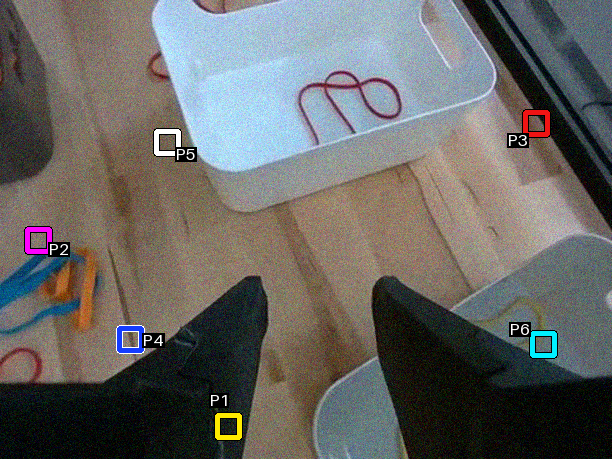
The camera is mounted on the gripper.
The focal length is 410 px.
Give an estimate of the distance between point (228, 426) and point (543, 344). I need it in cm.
Approx. 28.5 centimetres.
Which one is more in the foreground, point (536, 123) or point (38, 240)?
Point (38, 240).
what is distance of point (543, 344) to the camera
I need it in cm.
Approx. 28.8 centimetres.
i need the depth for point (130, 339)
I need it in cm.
Approx. 26.5 centimetres.
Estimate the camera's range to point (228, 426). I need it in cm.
Approx. 6.7 centimetres.
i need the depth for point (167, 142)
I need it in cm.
Approx. 31.6 centimetres.
